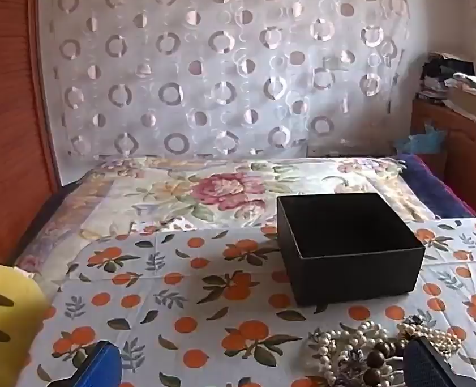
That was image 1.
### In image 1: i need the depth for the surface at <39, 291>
The depth is 1.7 feet.

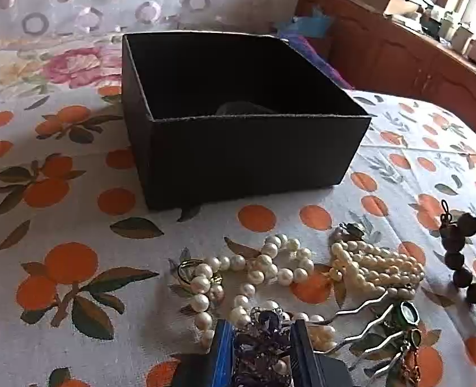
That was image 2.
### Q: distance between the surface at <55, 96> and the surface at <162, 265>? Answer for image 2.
It comes to 0.6 feet.

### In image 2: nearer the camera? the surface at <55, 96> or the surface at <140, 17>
Pretty sure it's the surface at <55, 96>.

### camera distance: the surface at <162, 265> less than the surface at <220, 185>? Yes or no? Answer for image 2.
Yes.

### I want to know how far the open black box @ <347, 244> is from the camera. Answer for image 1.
Roughly 1.3 feet from the viewpoint.

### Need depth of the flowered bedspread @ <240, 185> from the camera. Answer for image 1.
Roughly 4.2 feet.

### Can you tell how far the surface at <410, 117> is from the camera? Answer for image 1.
Depth: 7.1 feet.

